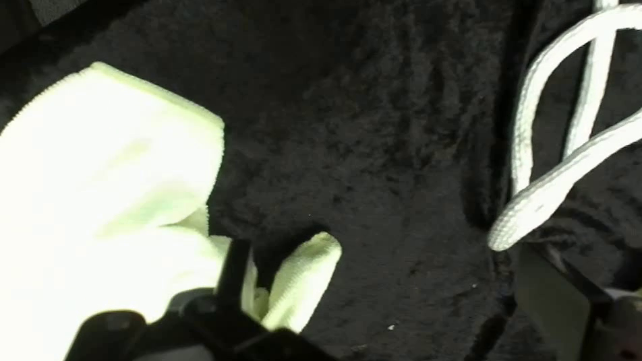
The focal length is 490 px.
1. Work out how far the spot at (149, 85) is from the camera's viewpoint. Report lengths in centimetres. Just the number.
25.2
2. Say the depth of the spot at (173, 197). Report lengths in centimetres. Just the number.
26.5
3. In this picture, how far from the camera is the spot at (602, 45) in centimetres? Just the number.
33.2
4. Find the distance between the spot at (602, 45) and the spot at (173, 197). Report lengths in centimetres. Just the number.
28.7
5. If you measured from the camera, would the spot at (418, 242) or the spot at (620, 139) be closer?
spot at (620, 139)
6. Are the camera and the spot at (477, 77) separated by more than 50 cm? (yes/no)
no
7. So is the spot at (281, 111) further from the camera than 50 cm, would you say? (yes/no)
no
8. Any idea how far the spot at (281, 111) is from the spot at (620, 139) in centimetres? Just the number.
20.0
